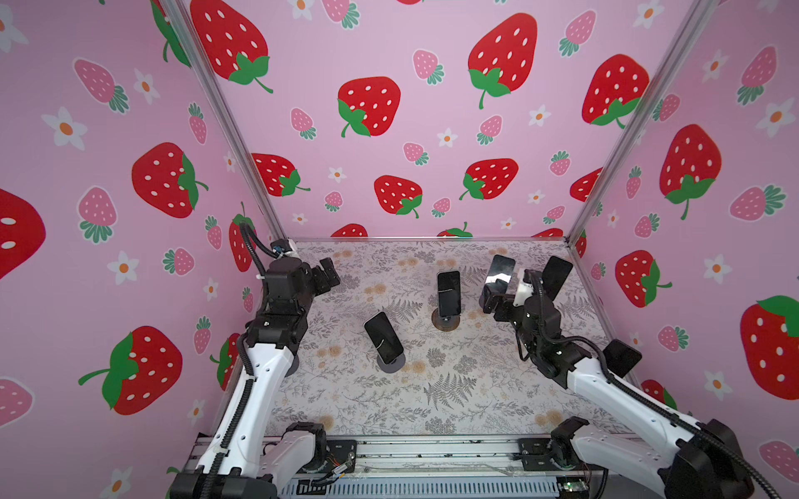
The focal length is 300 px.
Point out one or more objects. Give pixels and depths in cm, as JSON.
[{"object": "black phone centre wood stand", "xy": [449, 283], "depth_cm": 90.9}, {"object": "grey stand", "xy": [391, 367], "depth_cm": 89.9}]
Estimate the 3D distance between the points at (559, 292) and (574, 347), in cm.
39.3
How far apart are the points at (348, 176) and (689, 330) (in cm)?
107.5
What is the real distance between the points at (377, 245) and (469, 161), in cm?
46.9
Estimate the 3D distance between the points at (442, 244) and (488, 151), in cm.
38.7
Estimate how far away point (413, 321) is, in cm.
100.0
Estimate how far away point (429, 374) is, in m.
0.892
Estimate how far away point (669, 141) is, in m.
0.800
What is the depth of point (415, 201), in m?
1.137
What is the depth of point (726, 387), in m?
0.657
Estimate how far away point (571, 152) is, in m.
0.991
